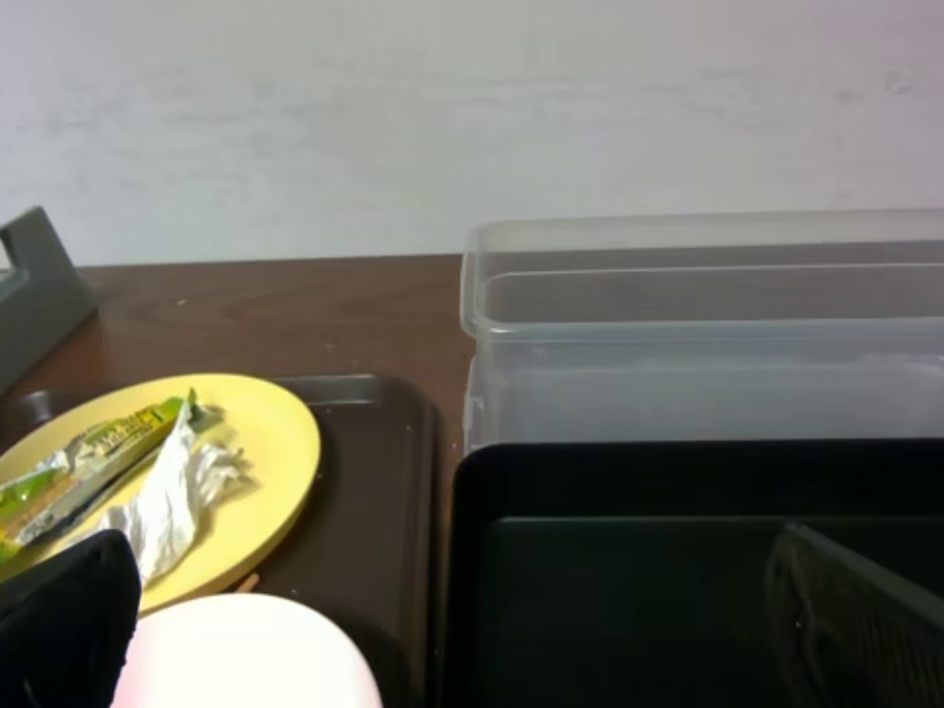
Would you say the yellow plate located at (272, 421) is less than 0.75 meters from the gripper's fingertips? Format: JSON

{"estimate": true}

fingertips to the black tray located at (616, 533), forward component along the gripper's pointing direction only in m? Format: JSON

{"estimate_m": 0.171}

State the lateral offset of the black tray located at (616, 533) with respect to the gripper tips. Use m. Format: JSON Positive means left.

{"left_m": -0.084}

